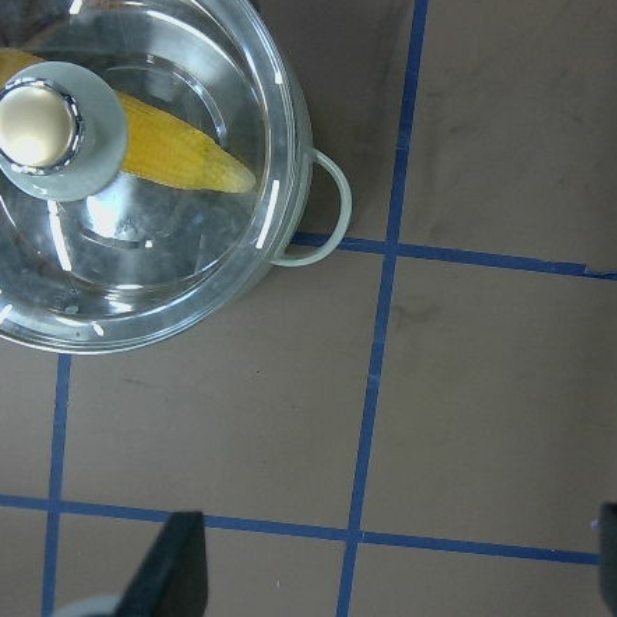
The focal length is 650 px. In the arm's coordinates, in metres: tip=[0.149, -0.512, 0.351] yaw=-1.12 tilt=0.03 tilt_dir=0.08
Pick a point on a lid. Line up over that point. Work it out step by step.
Lid: at (99, 131)
Spot straight below the gripper: (362, 325)
Gap right in the image ≈ -0.133 m
Gap up in the image ≈ 0.125 m
Image right, in the arm's axes = (cos(yaw), sin(yaw)) = (cos(-1.12), sin(-1.12)) = (0.436, -0.900)
Image up, in the arm's axes = (-sin(yaw), cos(yaw)) = (0.900, 0.436)
Move = gap right × image right + gap up × image up = -0.133 × (0.436, -0.900) + 0.125 × (0.900, 0.436) = (0.055, 0.174) m
New position = tip + move = (0.149, -0.512) + (0.055, 0.174) = (0.204, -0.338) m
Length of the move = √(0.055² + 0.174²) = 0.182 m
Lined up before the move (within 0.02 m)? 0.182 ≥ 0.02, so no
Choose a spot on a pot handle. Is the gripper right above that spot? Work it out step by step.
Pot handle: at (292, 261)
Spot straight below the gripper: (362, 325)
Gap right in the image ≈ -0.044 m
Gap up in the image ≈ 0.056 m
Image right, in the arm's axes = (cos(yaw), sin(yaw)) = (cos(-1.12), sin(-1.12)) = (0.436, -0.900)
Image up, in the arm's axes = (-sin(yaw), cos(yaw)) = (0.900, 0.436)
Move = gap right × image right + gap up × image up = -0.044 × (0.436, -0.900) + 0.056 × (0.900, 0.436) = (0.031, 0.064) m
New position = tip + move = (0.149, -0.512) + (0.031, 0.064) = (0.180, -0.448) m
Length of the move = √(0.031² + 0.064²) = 0.071 m
Lined up (within 0.02 m)? 0.071 ≥ 0.02, so no
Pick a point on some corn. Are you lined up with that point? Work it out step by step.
Corn: at (173, 155)
Spot straight below the gripper: (362, 325)
Gap right in the image ≈ -0.117 m
Gap up in the image ≈ 0.122 m
Image right, in the arm's axes = (cos(yaw), sin(yaw)) = (cos(-1.12), sin(-1.12)) = (0.436, -0.900)
Image up, in the arm's axes = (-sin(yaw), cos(yaw)) = (0.900, 0.436)
Move = gap right × image right + gap up × image up = -0.117 × (0.436, -0.900) + 0.122 × (0.900, 0.436) = (0.059, 0.158) m
New position = tip + move = (0.149, -0.512) + (0.059, 0.158) = (0.208, -0.354) m
Length of the move = √(0.059² + 0.158²) = 0.169 m
Lined up (within 0.02 m)? 0.169 ≥ 0.02, so no
